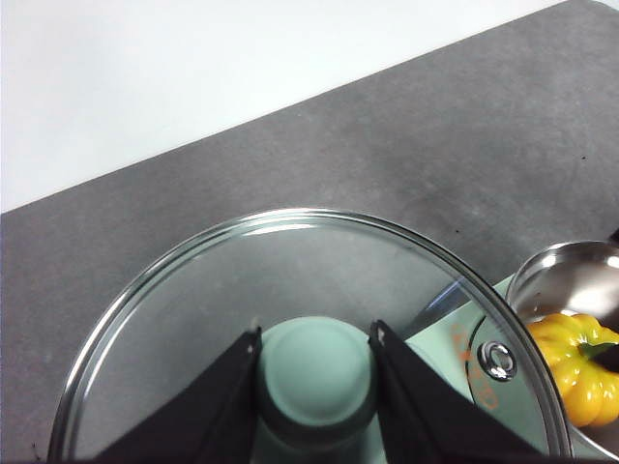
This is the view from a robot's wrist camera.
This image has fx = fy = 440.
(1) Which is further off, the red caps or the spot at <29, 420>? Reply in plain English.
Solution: I can't tell, because I don't see any red caps.
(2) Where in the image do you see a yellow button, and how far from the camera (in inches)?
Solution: I'd need a view that shows the yellow button, and this one doesn't.
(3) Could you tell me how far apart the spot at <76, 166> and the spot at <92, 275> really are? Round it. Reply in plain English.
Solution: It comes to 6in.
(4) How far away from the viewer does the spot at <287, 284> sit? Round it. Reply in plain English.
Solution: Maybe 7in.
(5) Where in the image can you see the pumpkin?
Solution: <580, 367>
